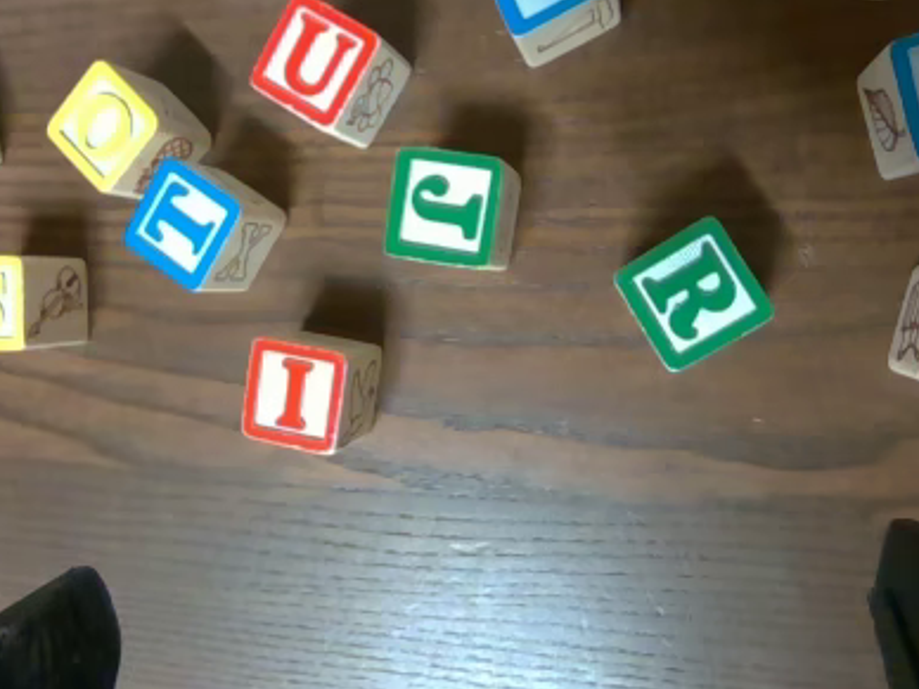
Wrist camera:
- When the wrist drifts right in the image from above the yellow-topped cube @ [15, 297], is it going away from or toward the wooden cube @ [316, 370]? Format: JSON
- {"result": "toward"}
- If the yellow-topped cube @ [15, 297] were stacked directly on top of the wooden cube @ [316, 370], which way would the yellow-topped cube @ [15, 297] have to shift sideways in the image: right or left? Format: JSON
- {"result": "right"}
